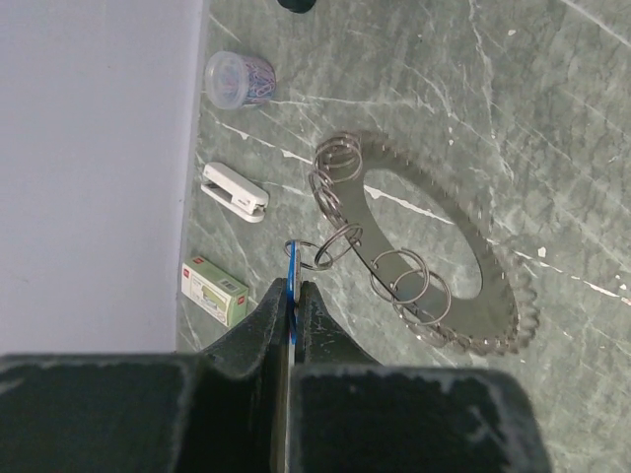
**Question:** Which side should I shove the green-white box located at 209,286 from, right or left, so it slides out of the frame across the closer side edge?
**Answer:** Right.

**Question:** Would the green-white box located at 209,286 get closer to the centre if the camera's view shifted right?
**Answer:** No.

